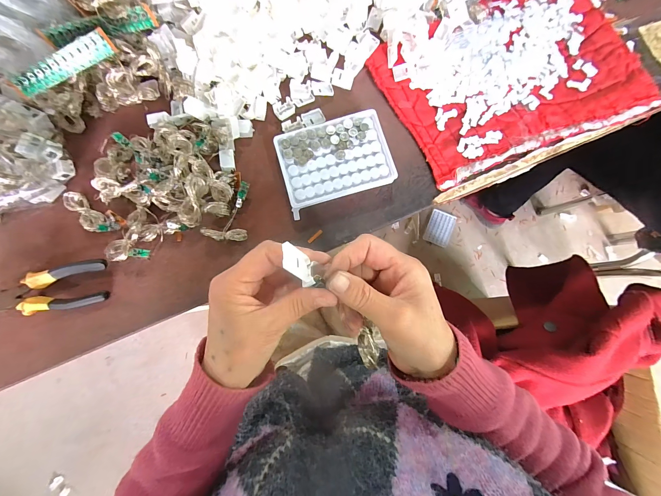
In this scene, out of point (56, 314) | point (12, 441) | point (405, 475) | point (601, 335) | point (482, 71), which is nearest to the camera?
point (405, 475)

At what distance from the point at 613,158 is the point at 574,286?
0.305m

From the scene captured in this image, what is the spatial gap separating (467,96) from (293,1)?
0.838ft

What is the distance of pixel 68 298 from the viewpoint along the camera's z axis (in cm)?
33.5

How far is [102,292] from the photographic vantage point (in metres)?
0.333

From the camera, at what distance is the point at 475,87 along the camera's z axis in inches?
14.23

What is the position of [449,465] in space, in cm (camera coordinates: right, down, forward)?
(9.1, 16.7, 21.3)

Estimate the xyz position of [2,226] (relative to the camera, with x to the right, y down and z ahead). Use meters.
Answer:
(-0.410, -0.027, 0.347)

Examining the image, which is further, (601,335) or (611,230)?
(611,230)

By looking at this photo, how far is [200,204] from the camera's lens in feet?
1.103

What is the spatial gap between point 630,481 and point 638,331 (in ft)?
1.190

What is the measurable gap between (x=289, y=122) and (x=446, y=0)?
0.249 meters

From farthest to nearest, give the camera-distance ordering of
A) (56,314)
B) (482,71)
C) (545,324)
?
(545,324), (482,71), (56,314)

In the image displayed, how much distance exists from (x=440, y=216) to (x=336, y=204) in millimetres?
837

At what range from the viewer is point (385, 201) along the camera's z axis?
0.349 m

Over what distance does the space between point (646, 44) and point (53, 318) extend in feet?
2.731

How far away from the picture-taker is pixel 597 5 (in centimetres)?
38.3

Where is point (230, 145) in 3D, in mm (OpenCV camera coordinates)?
(-126, -130, 352)

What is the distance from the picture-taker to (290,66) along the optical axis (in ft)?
1.189

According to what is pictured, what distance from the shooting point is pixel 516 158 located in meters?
0.348

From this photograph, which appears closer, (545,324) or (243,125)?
(243,125)

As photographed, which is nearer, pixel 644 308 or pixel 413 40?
pixel 413 40

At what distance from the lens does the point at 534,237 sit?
41.81 inches
